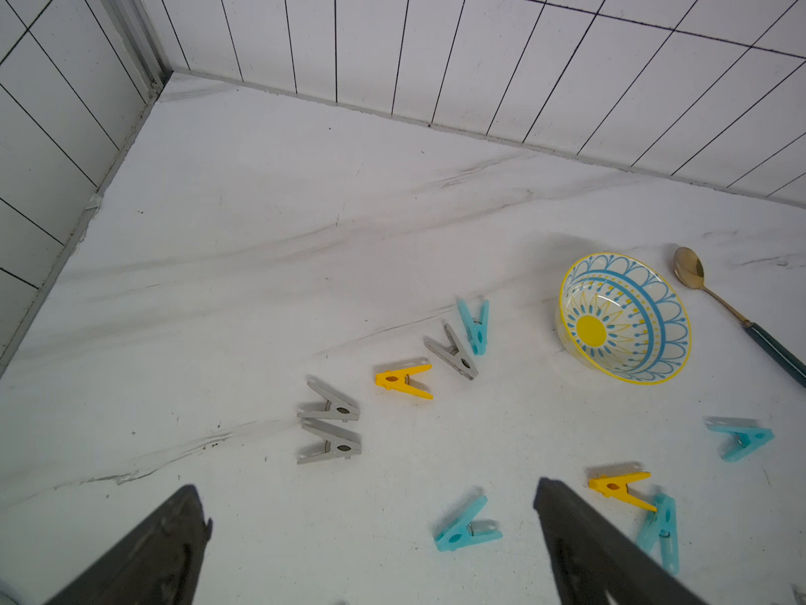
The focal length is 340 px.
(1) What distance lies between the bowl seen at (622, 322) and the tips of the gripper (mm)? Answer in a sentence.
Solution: The gap is 377 mm.
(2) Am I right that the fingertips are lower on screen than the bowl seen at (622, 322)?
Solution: Yes.
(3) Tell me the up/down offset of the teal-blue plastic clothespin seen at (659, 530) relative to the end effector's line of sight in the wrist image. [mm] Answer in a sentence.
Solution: You need 209 mm down.
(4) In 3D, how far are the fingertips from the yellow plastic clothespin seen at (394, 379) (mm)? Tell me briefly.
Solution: 232 mm from the fingertips.
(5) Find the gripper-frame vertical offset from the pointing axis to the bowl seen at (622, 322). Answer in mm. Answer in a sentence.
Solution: It's 88 mm down.
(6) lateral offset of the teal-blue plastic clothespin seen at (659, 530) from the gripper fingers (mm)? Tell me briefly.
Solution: About 260 mm to the right.
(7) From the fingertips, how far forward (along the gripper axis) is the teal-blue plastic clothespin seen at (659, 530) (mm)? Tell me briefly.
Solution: Estimated 116 mm.
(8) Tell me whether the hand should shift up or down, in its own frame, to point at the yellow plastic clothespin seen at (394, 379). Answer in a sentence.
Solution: Move the gripper down.
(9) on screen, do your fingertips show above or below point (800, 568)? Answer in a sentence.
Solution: The fingertips appear above point (800, 568) in the shot.
